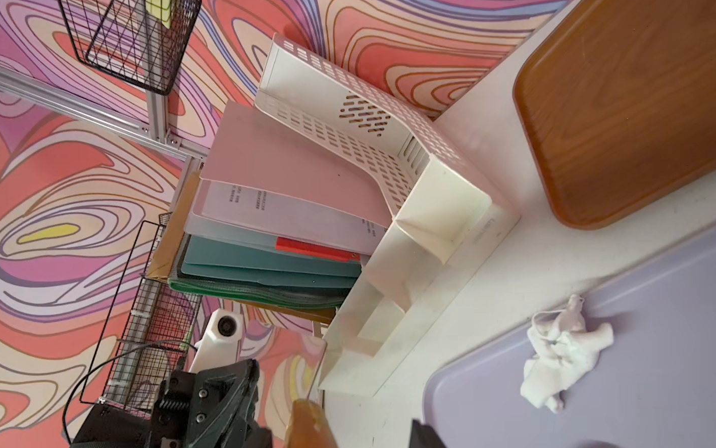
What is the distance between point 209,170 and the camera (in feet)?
1.23

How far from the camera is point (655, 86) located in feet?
0.95

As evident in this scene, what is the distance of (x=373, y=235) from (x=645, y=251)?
304 mm

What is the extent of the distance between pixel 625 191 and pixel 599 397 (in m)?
0.15

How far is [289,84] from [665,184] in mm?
468

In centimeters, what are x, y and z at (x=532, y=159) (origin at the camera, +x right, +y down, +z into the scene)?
(18.7, -6.3, 37.7)

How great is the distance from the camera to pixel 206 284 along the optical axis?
16.47 inches

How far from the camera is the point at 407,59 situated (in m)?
0.53

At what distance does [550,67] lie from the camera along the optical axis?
0.40m

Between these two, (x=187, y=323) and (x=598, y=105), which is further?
(x=187, y=323)

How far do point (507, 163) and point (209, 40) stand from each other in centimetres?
49.0

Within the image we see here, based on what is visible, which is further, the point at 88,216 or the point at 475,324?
the point at 88,216

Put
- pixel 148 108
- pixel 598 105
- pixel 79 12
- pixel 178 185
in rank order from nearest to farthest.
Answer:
pixel 598 105, pixel 79 12, pixel 148 108, pixel 178 185

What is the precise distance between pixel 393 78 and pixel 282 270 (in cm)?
33.3

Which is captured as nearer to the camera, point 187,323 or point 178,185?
point 187,323

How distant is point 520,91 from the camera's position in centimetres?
42.1

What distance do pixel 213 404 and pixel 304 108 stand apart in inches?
16.93

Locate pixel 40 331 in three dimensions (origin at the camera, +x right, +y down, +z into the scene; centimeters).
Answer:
(-58.3, 18.4, 58.9)

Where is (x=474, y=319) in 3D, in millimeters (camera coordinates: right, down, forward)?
(127, 98, 370)

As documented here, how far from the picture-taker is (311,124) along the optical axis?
540mm

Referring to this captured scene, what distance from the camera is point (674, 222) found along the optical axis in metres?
0.24

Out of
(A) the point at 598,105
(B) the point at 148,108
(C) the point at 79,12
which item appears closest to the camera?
(A) the point at 598,105

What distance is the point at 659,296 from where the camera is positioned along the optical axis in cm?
23.5
